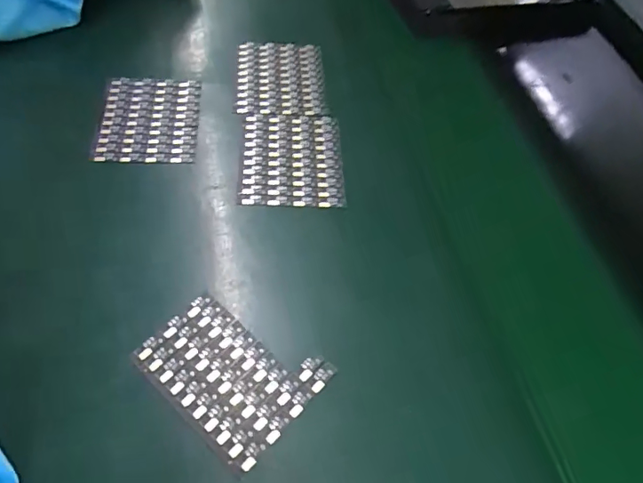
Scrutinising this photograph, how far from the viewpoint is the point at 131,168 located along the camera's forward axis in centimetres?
39.1

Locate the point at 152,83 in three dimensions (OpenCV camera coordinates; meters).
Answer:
(-0.157, -0.146, 0.445)

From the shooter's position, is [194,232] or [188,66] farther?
[188,66]

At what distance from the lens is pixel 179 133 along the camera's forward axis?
0.416 metres

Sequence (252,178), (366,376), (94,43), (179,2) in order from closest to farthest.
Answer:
(252,178), (366,376), (94,43), (179,2)

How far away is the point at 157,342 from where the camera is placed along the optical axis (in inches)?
12.27

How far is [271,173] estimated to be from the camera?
1.316 ft

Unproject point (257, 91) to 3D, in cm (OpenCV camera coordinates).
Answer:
(-6.1, -14.2, 46.3)

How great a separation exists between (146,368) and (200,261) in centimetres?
8.2

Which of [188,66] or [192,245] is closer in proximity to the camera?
[192,245]

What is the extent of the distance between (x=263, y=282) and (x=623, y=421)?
32.7cm

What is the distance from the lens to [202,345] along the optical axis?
1.036 ft

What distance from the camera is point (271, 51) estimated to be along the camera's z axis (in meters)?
0.499

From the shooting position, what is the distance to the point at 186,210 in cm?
37.5

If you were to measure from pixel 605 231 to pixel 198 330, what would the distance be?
0.742 m

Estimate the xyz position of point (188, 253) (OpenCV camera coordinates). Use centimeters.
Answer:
(-9.6, 0.8, 35.2)

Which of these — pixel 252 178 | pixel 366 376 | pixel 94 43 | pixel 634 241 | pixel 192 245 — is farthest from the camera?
pixel 634 241

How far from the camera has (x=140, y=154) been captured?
396 millimetres

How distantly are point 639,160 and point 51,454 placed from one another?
0.801 metres

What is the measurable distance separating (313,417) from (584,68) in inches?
21.80

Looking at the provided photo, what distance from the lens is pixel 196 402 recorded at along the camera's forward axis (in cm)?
29.6

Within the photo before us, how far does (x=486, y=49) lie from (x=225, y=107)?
0.347 metres
